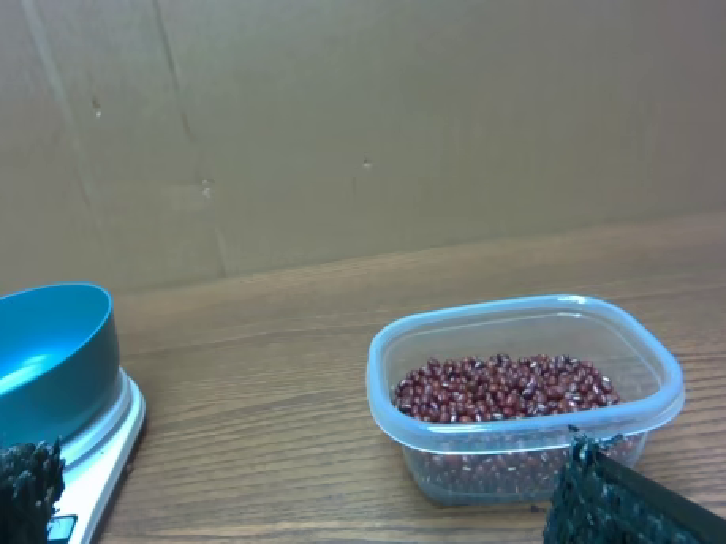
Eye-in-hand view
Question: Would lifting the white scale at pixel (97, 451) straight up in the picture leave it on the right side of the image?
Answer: no

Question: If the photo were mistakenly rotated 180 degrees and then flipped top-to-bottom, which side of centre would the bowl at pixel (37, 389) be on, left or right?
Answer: right

